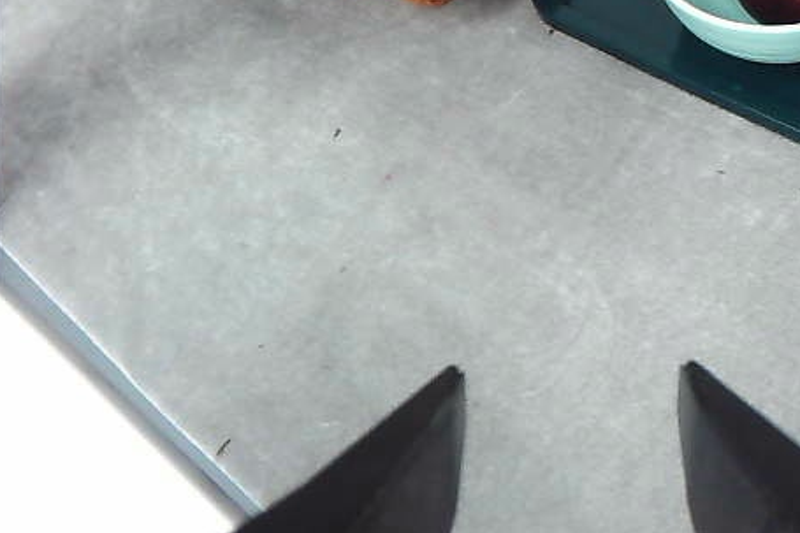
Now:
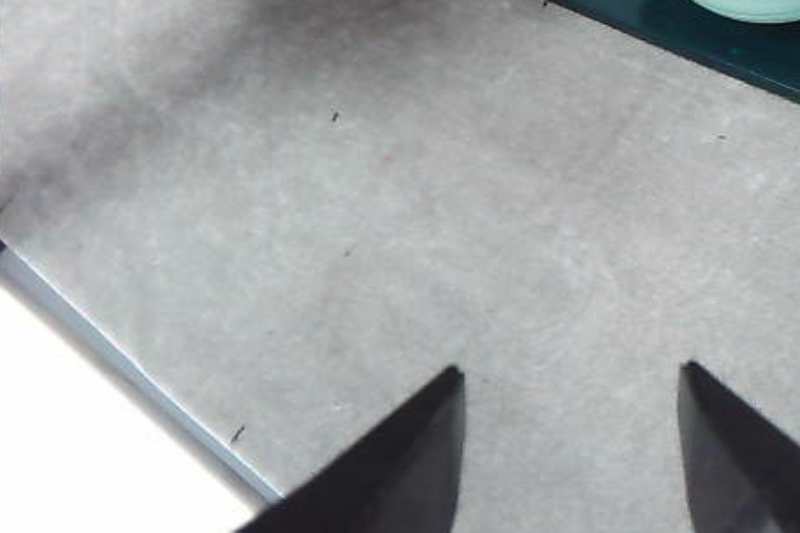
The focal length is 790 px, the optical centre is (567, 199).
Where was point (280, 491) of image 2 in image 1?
[263, 506]
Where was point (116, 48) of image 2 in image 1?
[121, 53]
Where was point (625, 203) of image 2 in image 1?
[622, 232]
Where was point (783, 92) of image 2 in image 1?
[783, 131]
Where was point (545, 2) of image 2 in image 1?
[552, 30]
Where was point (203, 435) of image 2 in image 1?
[189, 447]
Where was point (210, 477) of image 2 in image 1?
[192, 489]
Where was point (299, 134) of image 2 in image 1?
[301, 148]
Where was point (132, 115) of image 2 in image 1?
[133, 120]
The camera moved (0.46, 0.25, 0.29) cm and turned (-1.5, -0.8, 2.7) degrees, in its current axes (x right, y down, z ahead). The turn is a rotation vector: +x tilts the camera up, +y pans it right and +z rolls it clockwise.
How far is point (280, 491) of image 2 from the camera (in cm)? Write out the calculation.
Match in image 1: (263, 506)
Lens distortion: small
Without the rotation = (263, 506) rotated by (1.5, 0.8, -2.7) degrees = (293, 494)
Disparity in x = 293 - 280 = 13 px
Pixels from centre = 293 - 567 = -274 px
Depth = (focal length · move right - pixels from centre · move ahead) / disparity = (790 · 0.46 - (-274) · 0.29) / 13 = (363.4 - (-79.46)) / 13 = 442.86 / 13 = 34.1 cm
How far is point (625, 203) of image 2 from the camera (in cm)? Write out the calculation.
Match in image 1: (622, 232)
Lens distortion: small
Without the rotation = (622, 232) rotated by (1.5, 0.8, -2.7) degrees = (634, 208)
Disparity in x = 634 - 625 = 9 px, too small to triangulate
Depth ≈ 34.1 cm
